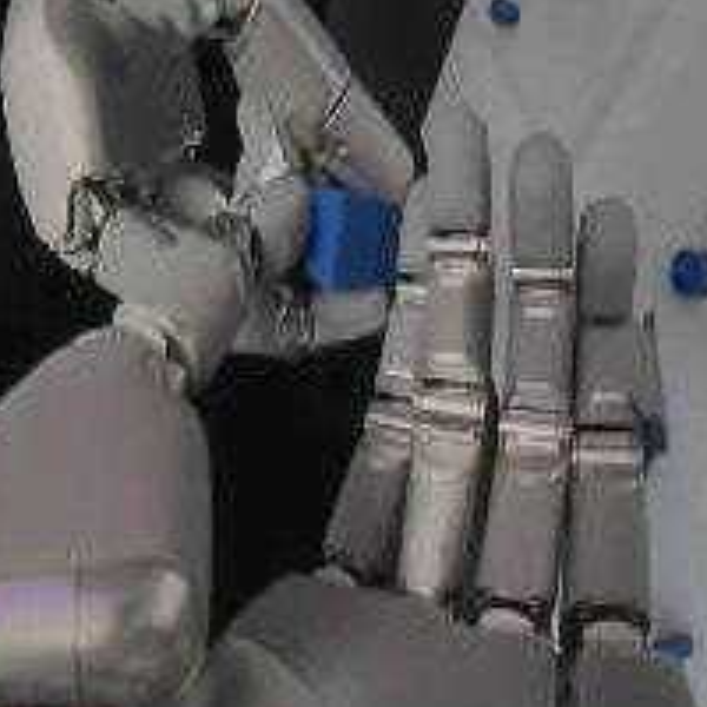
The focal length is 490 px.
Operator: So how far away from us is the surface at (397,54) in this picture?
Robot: approx. 16.5 in
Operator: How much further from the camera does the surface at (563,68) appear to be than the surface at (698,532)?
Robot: approx. 1.8 in
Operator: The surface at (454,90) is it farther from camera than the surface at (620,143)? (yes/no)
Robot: yes
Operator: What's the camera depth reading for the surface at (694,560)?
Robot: approx. 6.1 in
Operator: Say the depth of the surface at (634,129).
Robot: approx. 6.9 in
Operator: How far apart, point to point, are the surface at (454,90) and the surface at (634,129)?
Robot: approx. 6.6 in
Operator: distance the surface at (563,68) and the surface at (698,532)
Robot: approx. 6.7 in
